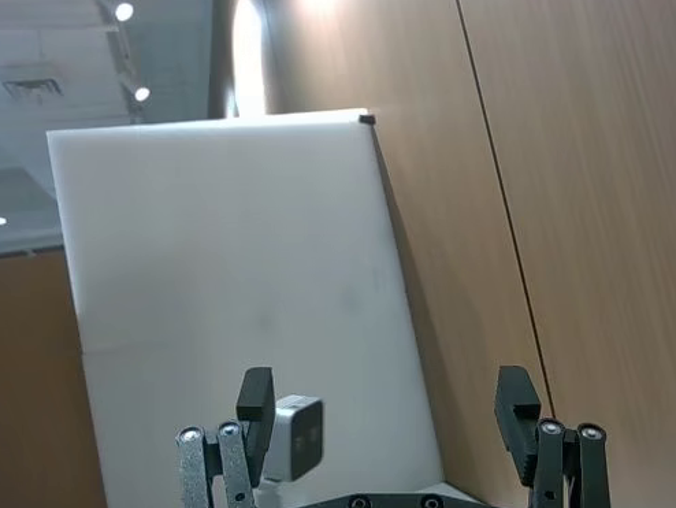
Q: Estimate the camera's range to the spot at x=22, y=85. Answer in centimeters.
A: 359.1 cm
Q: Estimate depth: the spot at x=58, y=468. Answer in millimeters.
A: 739 mm
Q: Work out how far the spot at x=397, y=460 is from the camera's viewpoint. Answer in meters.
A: 0.847 m
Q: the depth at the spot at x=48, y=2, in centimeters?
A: 311.0 cm
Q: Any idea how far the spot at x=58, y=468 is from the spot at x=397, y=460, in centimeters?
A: 49.6 cm
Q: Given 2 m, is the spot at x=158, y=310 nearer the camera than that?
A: Yes
